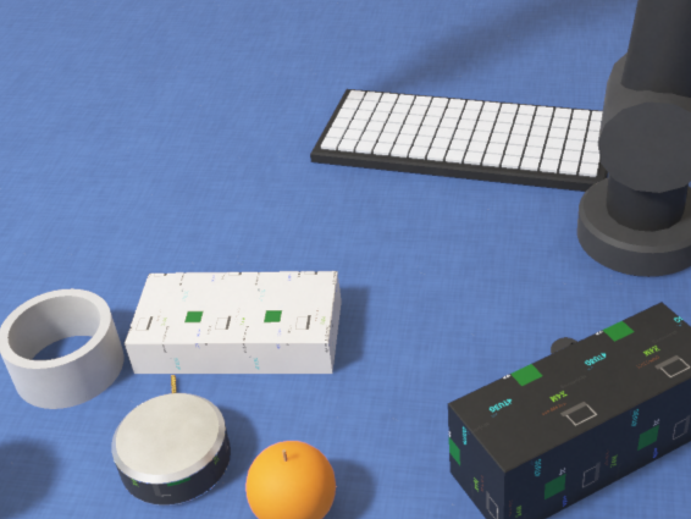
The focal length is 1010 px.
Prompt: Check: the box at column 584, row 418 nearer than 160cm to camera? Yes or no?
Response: yes

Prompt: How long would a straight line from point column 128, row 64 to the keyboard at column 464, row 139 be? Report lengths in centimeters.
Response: 46.4cm

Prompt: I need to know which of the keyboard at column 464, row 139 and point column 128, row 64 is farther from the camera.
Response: point column 128, row 64

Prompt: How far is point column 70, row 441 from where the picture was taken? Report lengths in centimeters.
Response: 80.3cm

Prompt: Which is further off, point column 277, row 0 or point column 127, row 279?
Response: point column 277, row 0

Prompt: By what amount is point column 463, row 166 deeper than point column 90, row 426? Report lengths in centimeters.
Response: 19.8cm

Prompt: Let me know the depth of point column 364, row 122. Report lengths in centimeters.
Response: 108.2cm

